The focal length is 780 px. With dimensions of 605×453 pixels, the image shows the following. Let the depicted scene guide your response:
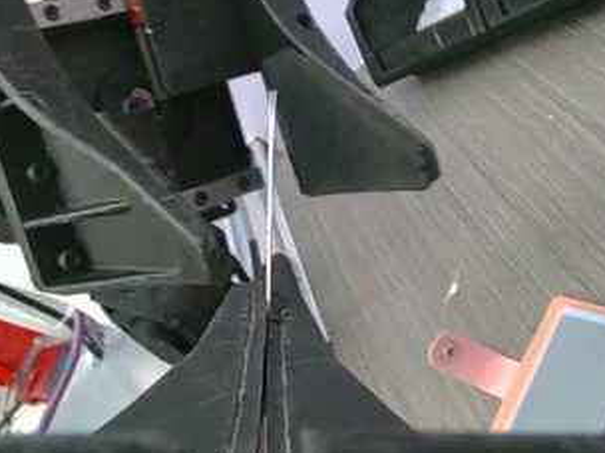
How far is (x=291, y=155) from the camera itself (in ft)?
0.966

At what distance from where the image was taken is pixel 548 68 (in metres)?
0.522

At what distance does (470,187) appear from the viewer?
0.525 m

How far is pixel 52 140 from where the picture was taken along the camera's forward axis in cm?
23.9

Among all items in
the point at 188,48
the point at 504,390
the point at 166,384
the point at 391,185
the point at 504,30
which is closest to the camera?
the point at 166,384

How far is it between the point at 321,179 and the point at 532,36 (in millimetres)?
332

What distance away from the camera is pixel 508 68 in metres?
0.556

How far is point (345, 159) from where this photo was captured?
27.1cm

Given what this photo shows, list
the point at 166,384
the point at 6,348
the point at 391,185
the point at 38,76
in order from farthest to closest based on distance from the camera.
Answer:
the point at 6,348 → the point at 391,185 → the point at 38,76 → the point at 166,384

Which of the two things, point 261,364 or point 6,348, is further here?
point 6,348

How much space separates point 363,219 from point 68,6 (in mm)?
371

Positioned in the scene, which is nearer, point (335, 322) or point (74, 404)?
point (335, 322)

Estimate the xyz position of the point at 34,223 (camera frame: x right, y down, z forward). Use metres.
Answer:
(-0.084, -0.001, 0.241)

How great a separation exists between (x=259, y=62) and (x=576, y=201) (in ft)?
0.771

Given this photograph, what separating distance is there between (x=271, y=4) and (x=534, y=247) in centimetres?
24.4

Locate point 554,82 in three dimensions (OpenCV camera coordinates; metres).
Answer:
(0.164, -0.094, 0.510)

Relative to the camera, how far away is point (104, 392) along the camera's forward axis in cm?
82.0

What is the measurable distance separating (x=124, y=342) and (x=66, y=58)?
0.618 m

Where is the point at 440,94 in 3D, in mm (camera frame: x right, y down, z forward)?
(108, -103, 609)

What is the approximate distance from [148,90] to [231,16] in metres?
0.043

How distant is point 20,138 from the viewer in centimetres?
24.1

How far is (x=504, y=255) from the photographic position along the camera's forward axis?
18.48 inches

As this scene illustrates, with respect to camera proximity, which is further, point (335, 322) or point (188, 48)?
point (335, 322)
